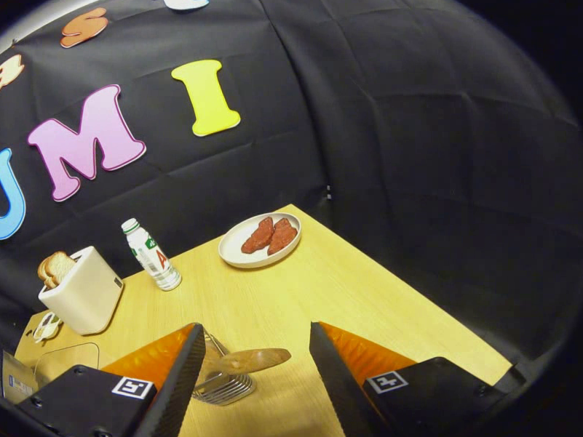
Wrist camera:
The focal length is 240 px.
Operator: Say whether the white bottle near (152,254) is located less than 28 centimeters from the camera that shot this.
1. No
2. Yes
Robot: 1. No
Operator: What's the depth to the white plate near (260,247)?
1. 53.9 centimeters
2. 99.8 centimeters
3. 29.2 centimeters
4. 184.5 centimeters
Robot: 1. 53.9 centimeters
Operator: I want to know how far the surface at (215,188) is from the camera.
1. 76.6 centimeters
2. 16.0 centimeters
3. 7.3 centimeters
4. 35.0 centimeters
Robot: 1. 76.6 centimeters
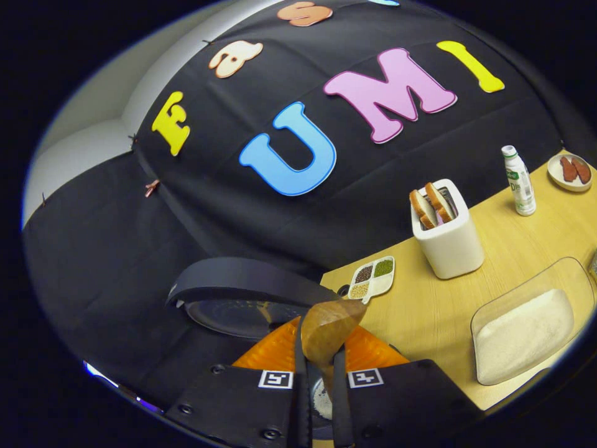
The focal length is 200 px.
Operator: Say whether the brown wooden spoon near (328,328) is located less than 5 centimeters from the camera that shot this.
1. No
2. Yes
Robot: 1. No
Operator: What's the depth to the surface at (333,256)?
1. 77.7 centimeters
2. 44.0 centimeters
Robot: 1. 77.7 centimeters
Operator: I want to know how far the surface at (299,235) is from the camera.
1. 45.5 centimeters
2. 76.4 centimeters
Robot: 2. 76.4 centimeters
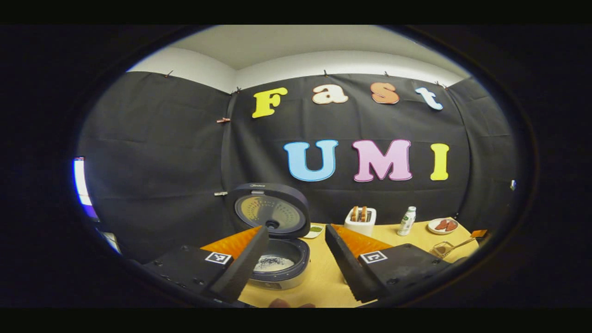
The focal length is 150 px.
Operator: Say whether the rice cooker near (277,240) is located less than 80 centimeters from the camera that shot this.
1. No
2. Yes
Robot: 2. Yes
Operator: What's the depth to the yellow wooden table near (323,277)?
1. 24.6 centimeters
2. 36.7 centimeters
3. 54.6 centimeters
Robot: 2. 36.7 centimeters
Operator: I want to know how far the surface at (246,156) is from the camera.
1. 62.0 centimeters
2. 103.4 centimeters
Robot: 2. 103.4 centimeters
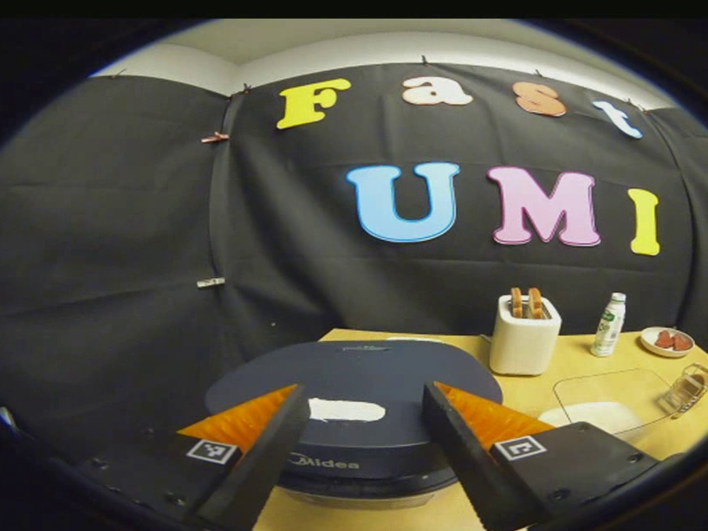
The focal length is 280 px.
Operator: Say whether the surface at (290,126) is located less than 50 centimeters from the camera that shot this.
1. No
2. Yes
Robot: 1. No
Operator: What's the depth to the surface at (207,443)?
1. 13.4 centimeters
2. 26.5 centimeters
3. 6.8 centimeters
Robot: 3. 6.8 centimeters
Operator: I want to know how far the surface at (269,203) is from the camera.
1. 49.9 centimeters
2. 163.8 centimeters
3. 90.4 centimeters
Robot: 3. 90.4 centimeters
